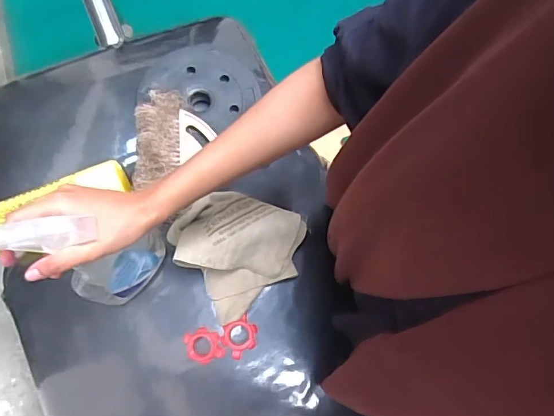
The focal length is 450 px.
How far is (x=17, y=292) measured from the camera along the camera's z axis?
591 mm

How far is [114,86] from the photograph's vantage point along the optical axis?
29.27 inches

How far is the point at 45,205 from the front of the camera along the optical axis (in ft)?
1.235

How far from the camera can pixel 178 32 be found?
769 mm

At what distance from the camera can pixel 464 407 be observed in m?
0.220

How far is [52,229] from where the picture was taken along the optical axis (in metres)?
0.364

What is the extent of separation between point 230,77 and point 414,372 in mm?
507

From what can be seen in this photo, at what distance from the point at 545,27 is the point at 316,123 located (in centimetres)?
24.1

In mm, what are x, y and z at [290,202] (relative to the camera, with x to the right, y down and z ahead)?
(18, -7, 614)

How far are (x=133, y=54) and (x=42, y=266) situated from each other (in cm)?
48.0

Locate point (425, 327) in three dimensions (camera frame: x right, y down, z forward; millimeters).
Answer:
(85, 68, 258)

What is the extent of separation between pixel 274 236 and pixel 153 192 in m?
0.172

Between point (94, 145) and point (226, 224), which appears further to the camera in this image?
point (94, 145)

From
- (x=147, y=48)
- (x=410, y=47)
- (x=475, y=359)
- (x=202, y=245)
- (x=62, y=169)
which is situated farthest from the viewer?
(x=147, y=48)

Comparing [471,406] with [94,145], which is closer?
[471,406]

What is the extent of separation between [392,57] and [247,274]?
0.317 meters

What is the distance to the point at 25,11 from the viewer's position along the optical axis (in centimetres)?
117.1

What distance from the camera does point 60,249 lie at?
37.8 centimetres

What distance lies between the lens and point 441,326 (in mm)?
242

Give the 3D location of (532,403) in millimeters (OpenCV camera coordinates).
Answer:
(101, 77, 176)

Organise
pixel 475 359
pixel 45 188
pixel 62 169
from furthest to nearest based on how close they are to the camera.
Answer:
pixel 62 169
pixel 45 188
pixel 475 359

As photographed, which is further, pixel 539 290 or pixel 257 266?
pixel 257 266

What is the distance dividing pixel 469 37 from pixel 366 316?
30.2 centimetres
